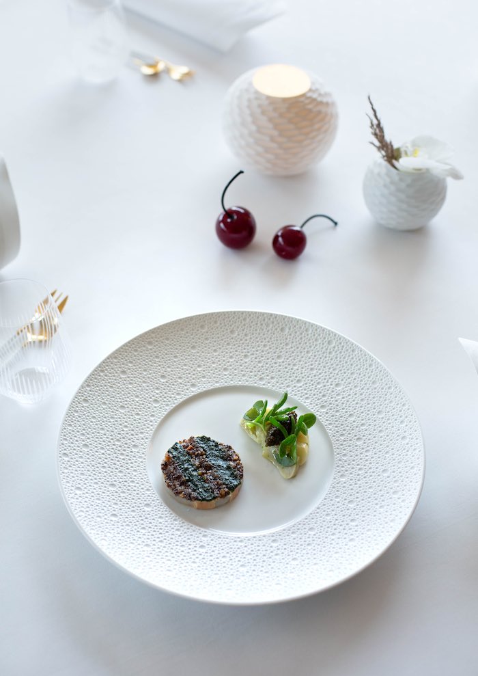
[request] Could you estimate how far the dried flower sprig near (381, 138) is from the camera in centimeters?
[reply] 107.2 cm
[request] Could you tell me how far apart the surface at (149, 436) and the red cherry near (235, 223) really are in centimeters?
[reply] 27.0 cm
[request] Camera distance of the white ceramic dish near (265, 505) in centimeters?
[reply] 88.4 cm
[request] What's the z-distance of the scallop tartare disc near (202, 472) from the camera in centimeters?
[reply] 88.5 cm
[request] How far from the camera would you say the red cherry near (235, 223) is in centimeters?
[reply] 109.3 cm
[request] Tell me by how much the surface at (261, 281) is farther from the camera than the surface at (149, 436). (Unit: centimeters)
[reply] 16.3 cm
